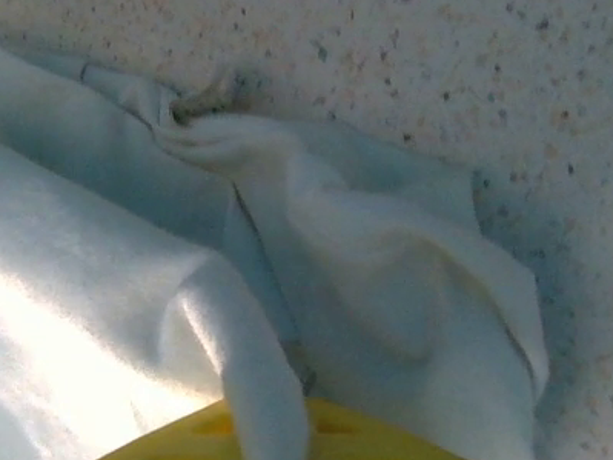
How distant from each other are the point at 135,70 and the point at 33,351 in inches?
4.17

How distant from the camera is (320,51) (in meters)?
0.17

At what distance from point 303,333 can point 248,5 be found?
10.3 cm

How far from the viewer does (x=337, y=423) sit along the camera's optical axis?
0.08 m

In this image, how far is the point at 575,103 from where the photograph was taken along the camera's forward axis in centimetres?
14.1

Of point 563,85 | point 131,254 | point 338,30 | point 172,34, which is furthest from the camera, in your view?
point 172,34

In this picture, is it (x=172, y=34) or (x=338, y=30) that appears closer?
(x=338, y=30)

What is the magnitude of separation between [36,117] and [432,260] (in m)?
0.15

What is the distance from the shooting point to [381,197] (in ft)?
0.49

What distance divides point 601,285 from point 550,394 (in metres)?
0.03

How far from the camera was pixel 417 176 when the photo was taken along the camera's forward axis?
15.7 centimetres

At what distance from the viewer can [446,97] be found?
0.16 metres

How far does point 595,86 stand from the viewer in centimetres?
13.8

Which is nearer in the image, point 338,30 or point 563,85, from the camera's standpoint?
point 563,85

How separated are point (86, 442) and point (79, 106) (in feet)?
0.36

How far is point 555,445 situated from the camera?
147mm

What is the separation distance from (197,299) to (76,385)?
2.98 inches

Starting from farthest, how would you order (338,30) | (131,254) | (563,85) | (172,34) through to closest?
(172,34)
(338,30)
(563,85)
(131,254)

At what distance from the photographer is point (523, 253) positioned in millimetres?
149

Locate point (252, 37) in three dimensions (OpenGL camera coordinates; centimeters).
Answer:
(-1.7, 6.0, -18.6)

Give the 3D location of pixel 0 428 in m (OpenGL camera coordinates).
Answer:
(-0.097, -0.063, -0.187)

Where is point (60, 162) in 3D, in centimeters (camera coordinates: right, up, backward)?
(-8.6, 2.4, -20.5)

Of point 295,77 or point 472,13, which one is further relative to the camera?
point 295,77
